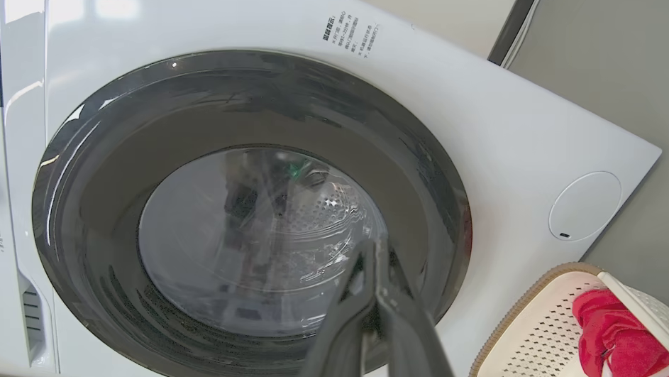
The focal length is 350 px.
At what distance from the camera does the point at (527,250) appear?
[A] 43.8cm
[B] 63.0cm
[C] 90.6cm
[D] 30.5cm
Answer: [A] 43.8cm
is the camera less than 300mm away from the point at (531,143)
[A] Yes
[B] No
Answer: [B] No
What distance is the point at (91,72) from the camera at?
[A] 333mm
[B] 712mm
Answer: [A] 333mm
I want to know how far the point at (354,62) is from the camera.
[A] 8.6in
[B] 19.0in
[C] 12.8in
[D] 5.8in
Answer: [C] 12.8in
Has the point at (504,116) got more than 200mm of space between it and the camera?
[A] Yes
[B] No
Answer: [A] Yes
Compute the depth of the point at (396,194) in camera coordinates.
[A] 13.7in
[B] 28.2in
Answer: [A] 13.7in
